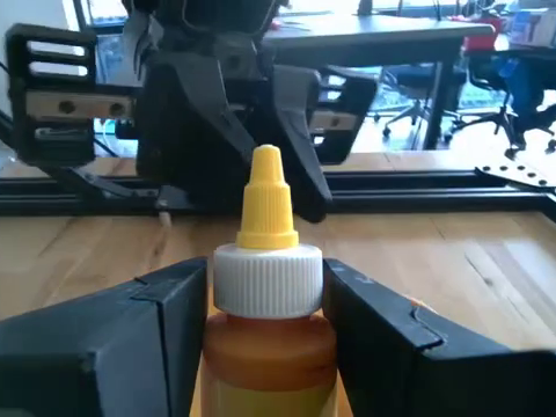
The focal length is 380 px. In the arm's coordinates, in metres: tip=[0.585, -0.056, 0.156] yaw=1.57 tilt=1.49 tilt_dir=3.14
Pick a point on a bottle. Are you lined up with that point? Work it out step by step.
Bottle: pixel (266, 272)
Where the gripper would land if lowered vertically: (269, 272)
Error right in the image ≈ -0.002 m
Error up in the image ≈ -0.019 m
Image right, in the arm's axes = (cos(yaw), sin(yaw)) = (cos(1.57), sin(1.57)) = (0.001, 1.000)
Image up, in the arm's axes = (-sin(yaw), cos(yaw)) = (-1.000, 0.001)
Move = error right × image right + error up × image up = -0.002 × (0.001, 1.000) + (-0.019) × (-1.000, 0.001) = (0.019, -0.002) m
New position = tip + move = (0.585, -0.056) + (0.019, -0.002) = (0.604, -0.058) m
Distance to move = √(0.019² + (-0.002)²) = 0.019 m
Lined up (within 0.02 m)? 0.019 < 0.02, so yes
